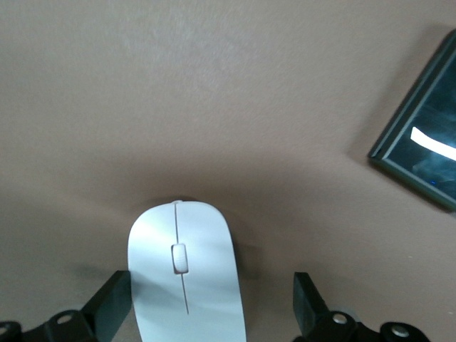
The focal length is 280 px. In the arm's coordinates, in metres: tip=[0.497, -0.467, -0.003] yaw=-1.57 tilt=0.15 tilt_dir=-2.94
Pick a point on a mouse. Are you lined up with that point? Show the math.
Mouse: pixel (186, 291)
Going straight down, the gripper lands at: (212, 278)
Gap right in the picture ≈ -0.014 m
Gap up in the picture ≈ 0.003 m
Picture right, in the arm's axes = (cos(yaw), sin(yaw)) = (cos(-1.57), sin(-1.57)) = (0.001, -1.000)
Picture up, in the arm's axes = (-sin(yaw), cos(yaw)) = (1.000, 0.001)
Move = gap right × picture right + gap up × picture up = -0.014 × (0.001, -1.000) + 0.003 × (1.000, 0.001) = (0.003, 0.014) m
New position = tip + move = (0.497, -0.467) + (0.003, 0.014) = (0.500, -0.453) m
Length of the move = √(0.003² + 0.014²) = 0.014 m
Lined up (within 0.02 m)? 0.014 < 0.02, so yes
